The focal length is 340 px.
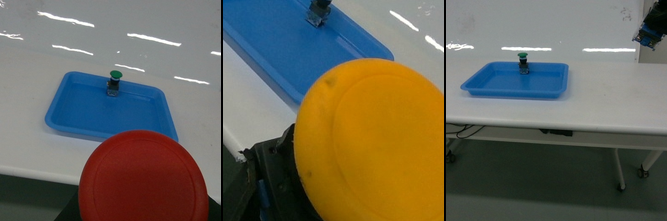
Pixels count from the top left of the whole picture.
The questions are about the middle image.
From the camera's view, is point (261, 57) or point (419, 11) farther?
point (419, 11)

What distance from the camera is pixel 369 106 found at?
0.215ft

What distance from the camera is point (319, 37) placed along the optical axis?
623mm

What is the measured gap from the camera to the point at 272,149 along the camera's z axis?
3.63 inches

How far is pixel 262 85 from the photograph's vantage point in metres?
0.479

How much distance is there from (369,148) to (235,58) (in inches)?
18.46

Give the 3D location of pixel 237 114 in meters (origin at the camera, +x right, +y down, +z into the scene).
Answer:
(-0.125, 0.006, 0.426)

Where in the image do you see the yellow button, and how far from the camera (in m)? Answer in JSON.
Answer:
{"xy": [384, 153], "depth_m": 0.064}

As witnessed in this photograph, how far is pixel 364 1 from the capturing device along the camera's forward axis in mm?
804

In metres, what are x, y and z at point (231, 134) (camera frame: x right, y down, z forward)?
(-0.125, 0.030, 0.403)

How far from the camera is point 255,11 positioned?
1.974 feet

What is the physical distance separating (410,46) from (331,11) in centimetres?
19.9

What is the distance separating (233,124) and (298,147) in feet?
1.213

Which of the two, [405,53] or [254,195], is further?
[405,53]

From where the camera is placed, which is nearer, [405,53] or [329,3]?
[329,3]

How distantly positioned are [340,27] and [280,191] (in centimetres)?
59.9

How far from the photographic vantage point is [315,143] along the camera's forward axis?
0.061 meters

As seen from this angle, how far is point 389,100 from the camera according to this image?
0.222ft
